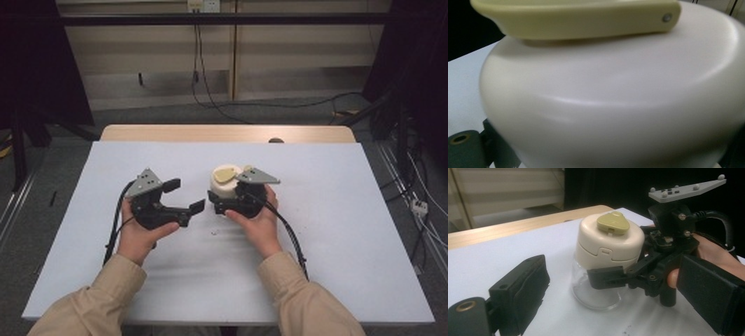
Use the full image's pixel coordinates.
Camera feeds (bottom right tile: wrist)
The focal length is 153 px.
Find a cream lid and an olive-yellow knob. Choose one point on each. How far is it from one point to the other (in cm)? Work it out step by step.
Cream lid: pixel (609, 243), depth ≈ 15.2 cm
Olive-yellow knob: pixel (613, 222), depth ≈ 15.6 cm
Difference in the image plane ≈ 2.2 cm
Depth difference = 15.6 − 15.2 = 0.4 cm
Straight-line distance = √(difference in the image plane² + depth difference²) = √(2.2² + 0.4²) = 2.2 cm
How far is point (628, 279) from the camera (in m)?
0.149
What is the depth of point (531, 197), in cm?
147.7
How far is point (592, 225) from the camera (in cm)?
16.8
